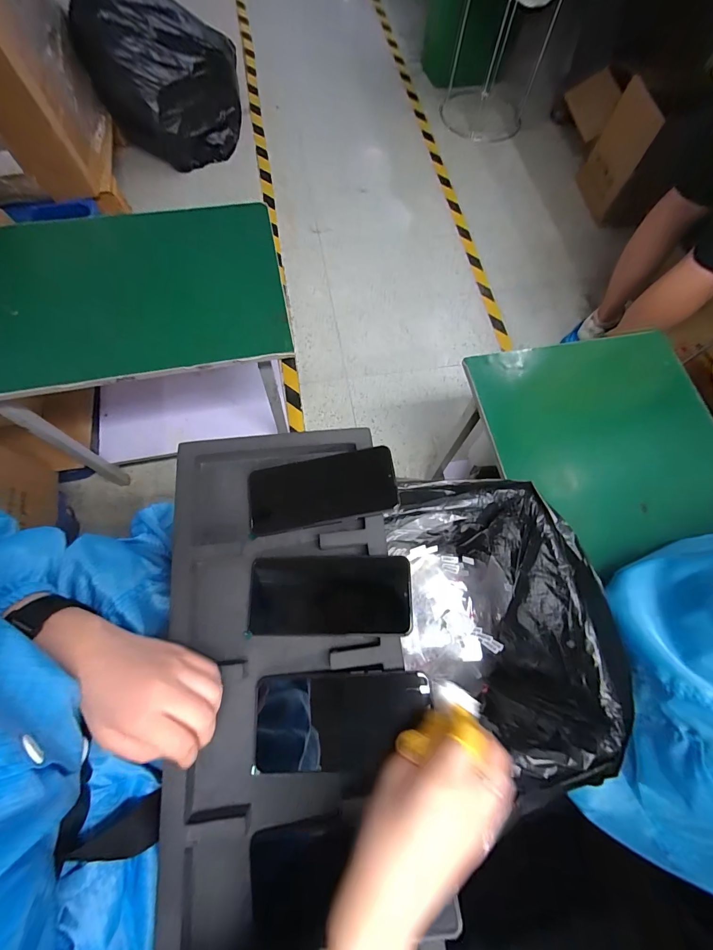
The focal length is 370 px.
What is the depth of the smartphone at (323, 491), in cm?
41.6
